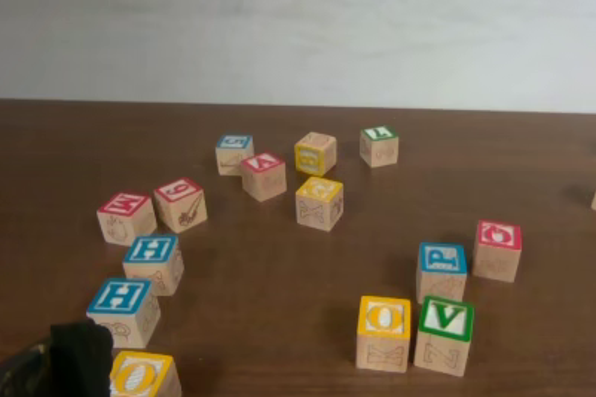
* **left/right shift for the block at column 385, row 311:** 23 millimetres right
* **the small cube at column 125, row 216 left-right relation to gripper:** Left
* **fingertip approach distance the block at column 385, row 311:** 149 millimetres
* **fingertip plane to the small cube at column 125, row 216:** 239 millimetres
